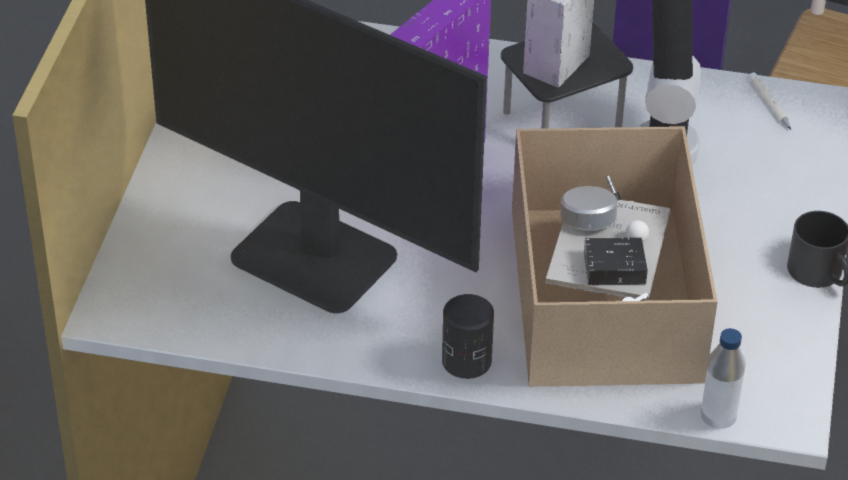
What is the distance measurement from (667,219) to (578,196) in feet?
0.474

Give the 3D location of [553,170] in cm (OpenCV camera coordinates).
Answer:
(20.2, -10.8, 346.4)

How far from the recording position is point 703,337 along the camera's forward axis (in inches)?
125.72

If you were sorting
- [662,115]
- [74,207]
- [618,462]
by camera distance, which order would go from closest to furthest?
[74,207], [662,115], [618,462]

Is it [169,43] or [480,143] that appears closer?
[480,143]

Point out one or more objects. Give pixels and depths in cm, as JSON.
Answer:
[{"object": "marker", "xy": [769, 99], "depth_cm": 371.0}, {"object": "monitor", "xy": [326, 135], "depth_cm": 323.9}]

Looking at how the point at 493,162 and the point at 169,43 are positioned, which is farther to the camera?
the point at 493,162

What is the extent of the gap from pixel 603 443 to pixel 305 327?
4.109 feet

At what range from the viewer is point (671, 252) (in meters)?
3.457

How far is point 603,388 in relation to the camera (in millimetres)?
3251

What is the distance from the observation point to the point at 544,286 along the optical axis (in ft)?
11.151

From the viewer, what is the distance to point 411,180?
3.190m

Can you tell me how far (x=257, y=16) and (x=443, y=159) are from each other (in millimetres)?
339

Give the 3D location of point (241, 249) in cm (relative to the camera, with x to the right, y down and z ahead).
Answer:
(-28.3, 1.5, 343.9)

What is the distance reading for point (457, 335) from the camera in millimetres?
3198

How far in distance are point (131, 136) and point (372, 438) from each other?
3.672ft

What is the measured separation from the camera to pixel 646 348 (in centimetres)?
320.5

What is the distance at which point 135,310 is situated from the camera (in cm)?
335.5
